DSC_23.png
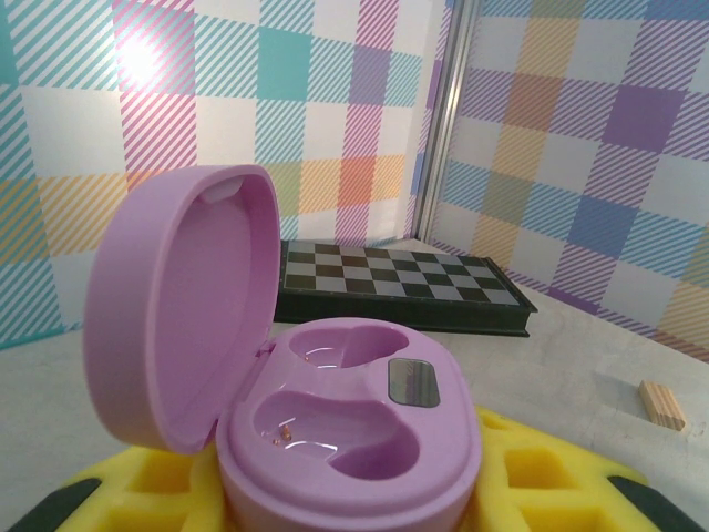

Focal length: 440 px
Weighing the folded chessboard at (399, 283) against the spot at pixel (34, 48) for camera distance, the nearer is the spot at pixel (34, 48).
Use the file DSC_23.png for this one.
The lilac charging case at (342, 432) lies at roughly 6.8 cm from the camera.
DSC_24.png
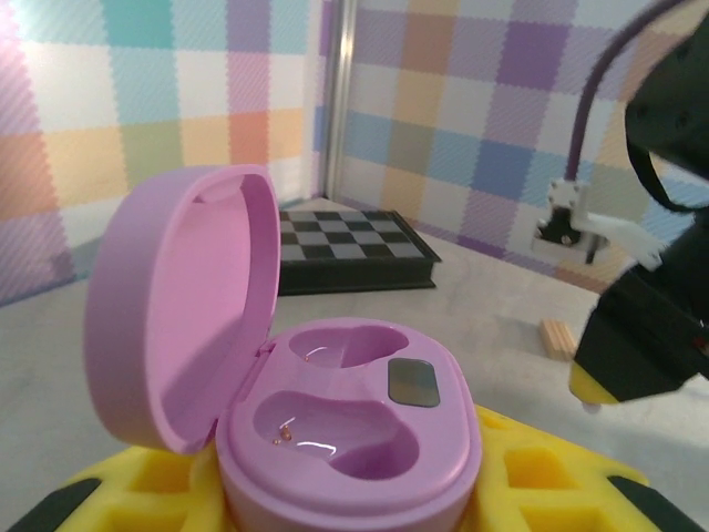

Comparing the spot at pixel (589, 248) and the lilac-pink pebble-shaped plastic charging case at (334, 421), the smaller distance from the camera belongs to the lilac-pink pebble-shaped plastic charging case at (334, 421).
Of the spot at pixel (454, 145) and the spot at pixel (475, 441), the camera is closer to the spot at pixel (475, 441).
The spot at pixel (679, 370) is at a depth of 23.7 cm.
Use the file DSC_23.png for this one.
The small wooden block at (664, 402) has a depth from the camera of 47.3 cm.
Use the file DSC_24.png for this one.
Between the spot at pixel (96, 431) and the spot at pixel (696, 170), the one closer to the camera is the spot at pixel (696, 170).
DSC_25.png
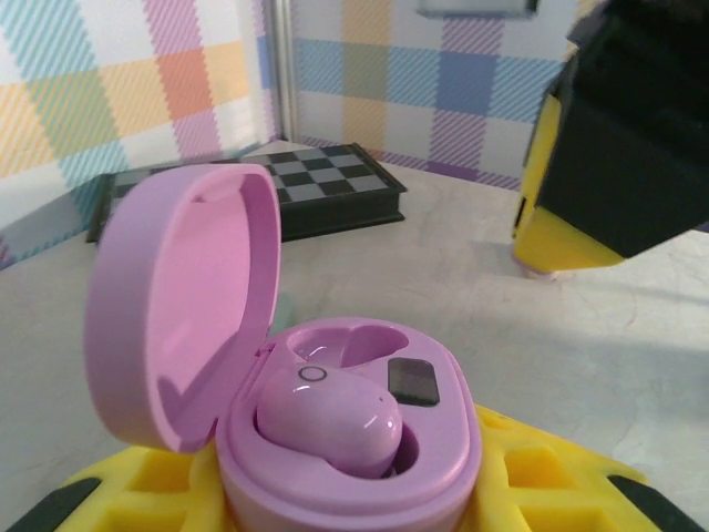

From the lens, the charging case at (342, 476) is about 5.3 cm away.
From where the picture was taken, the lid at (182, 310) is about 7.2 cm away.
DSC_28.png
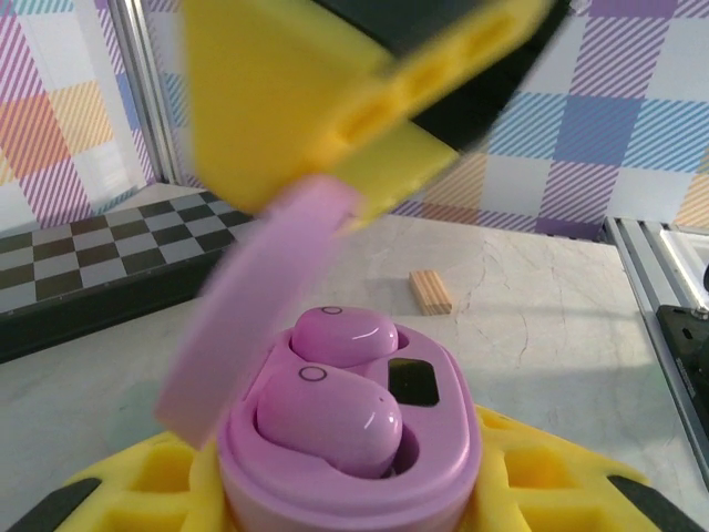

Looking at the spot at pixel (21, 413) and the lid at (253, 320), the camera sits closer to the lid at (253, 320).
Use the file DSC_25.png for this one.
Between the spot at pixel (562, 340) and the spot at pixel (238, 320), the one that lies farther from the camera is the spot at pixel (562, 340).
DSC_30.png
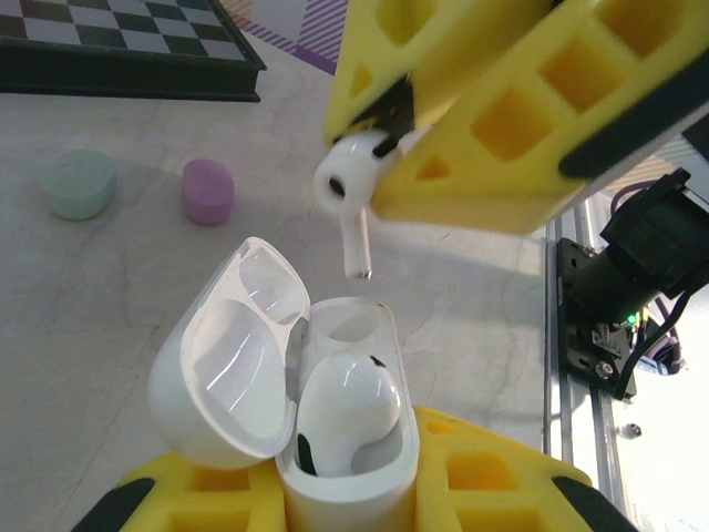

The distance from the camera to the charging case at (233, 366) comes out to 6.3 cm.
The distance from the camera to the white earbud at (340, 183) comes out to 8.4 cm.
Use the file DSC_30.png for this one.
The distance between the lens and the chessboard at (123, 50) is 41.3 cm.
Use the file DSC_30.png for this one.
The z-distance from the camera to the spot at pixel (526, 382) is 35.3 cm.
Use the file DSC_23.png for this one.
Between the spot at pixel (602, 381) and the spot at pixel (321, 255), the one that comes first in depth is the spot at pixel (602, 381).
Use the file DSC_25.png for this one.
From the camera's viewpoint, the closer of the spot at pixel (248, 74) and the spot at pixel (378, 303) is the spot at pixel (378, 303).
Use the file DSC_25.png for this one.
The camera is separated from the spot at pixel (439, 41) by 66.0 cm.
